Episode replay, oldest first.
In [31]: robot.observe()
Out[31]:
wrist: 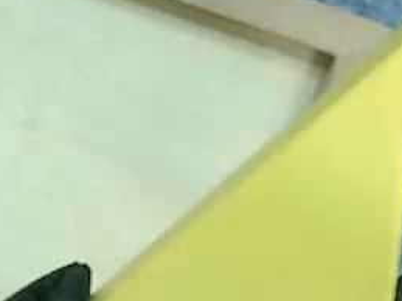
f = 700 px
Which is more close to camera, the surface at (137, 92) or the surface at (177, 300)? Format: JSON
{"value": "surface at (177, 300)"}
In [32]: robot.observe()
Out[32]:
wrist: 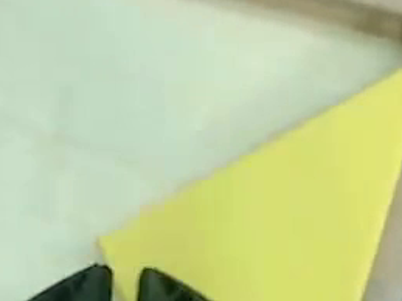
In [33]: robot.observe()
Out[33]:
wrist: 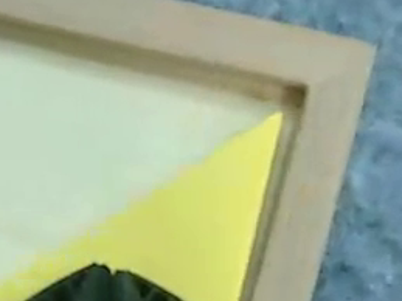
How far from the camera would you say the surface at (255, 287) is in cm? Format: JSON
{"value_cm": 12.2}
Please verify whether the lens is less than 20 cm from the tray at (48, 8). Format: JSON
{"value": true}
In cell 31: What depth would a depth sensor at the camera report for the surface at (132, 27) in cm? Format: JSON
{"value_cm": 16.4}
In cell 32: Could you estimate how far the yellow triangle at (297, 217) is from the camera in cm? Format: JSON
{"value_cm": 12.8}
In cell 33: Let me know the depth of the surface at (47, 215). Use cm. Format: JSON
{"value_cm": 13.2}
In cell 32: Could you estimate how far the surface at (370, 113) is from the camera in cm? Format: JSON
{"value_cm": 12.7}
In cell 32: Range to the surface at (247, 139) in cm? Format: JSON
{"value_cm": 13.5}
